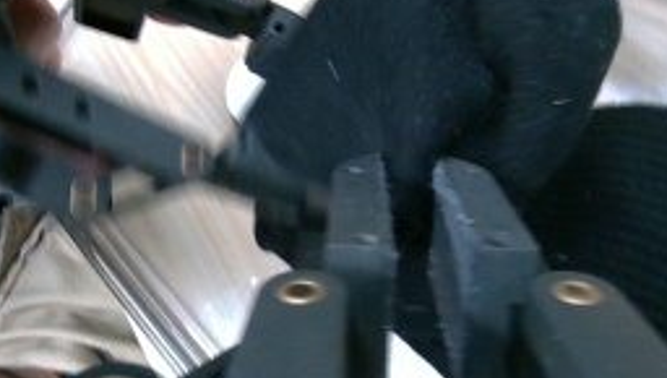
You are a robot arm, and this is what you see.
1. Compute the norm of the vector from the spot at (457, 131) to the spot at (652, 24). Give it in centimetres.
It comes to 10.6 cm.
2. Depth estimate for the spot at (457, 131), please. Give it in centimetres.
Estimated at 10.7 cm.
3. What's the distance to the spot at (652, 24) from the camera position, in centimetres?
Close to 17.0 cm.
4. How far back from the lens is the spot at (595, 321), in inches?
2.5 in, roughly.
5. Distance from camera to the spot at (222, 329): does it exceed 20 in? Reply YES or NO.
NO
